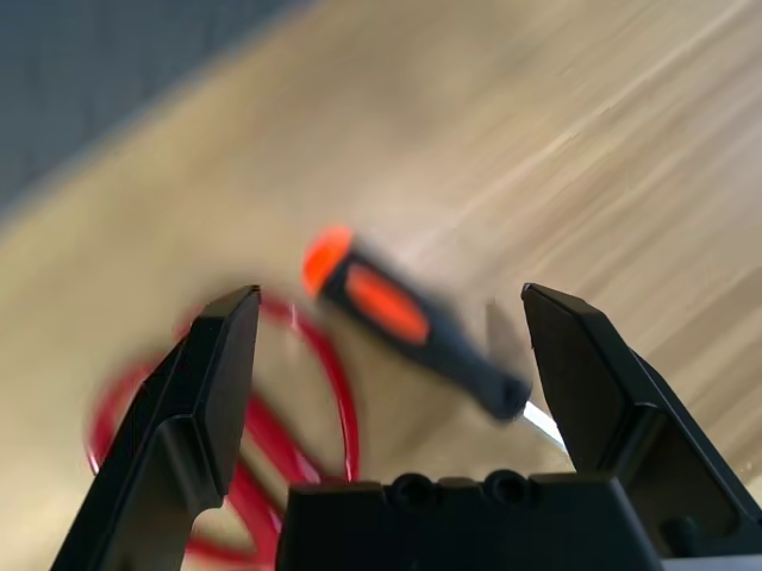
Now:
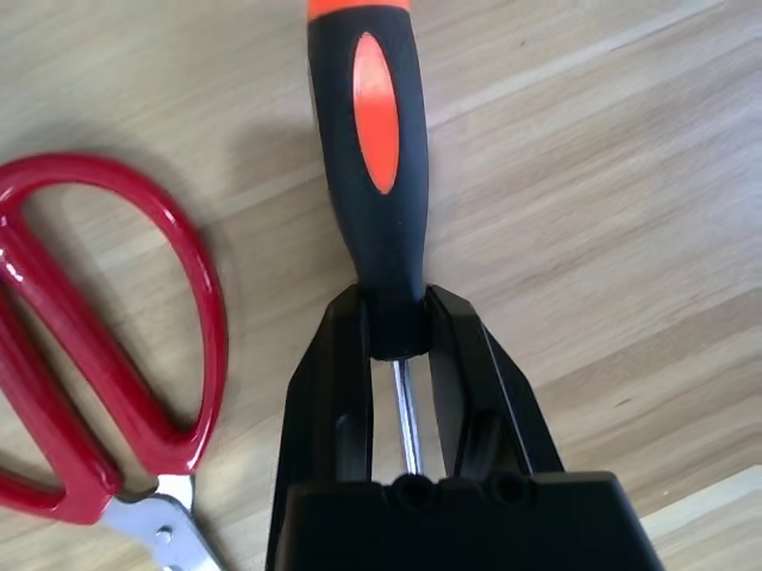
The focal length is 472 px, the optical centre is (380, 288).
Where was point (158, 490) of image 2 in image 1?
hidden
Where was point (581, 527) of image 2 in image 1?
on the gripper
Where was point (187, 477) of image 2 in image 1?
hidden
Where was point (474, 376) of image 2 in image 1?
on the gripper
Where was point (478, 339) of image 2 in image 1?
on the gripper
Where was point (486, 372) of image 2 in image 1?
on the gripper
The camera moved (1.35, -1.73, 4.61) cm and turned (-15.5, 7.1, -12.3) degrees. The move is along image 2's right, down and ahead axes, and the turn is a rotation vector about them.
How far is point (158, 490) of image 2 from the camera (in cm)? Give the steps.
Same point in image 1: hidden, so can't triangulate
Depth ~ 15.3 cm
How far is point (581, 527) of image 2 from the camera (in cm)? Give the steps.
Same point in image 1: it moves with the camera, so can't triangulate
Depth ~ 5.9 cm
